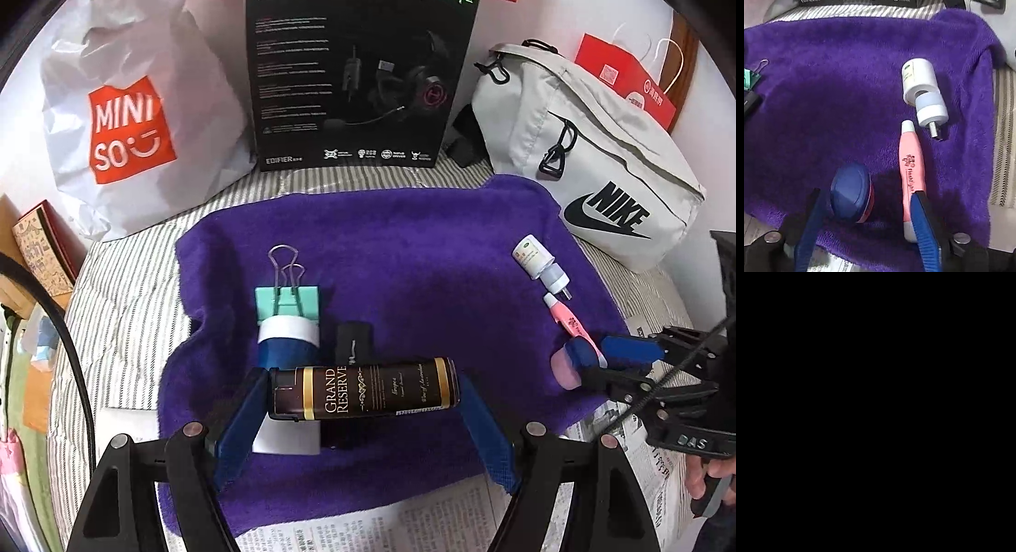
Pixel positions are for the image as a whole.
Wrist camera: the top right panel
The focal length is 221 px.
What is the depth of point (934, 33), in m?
0.187
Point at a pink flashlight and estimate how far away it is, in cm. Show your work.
Location: (912, 168)
Endpoints: (901, 182), (925, 180)
Size in pixels = sqrt((925 - 901)^2 + (182 - 180)^2) = 24 px
Physical size: about 1.6 cm
Depth = focal length * physical size / size in pixels = 221 * 1.6 / 24 = 14.7 cm
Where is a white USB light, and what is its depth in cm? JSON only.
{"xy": [924, 96], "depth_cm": 15.9}
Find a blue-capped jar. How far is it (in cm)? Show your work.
Location: (852, 193)
Endpoints: (852, 163), (852, 222)
Size in pixels = 222 - 163 = 59 px
Physical size: about 3.5 cm
Depth = focal length * physical size / size in pixels = 221 * 3.5 / 59 = 13.1 cm
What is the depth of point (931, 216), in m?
0.092
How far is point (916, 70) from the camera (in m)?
0.167
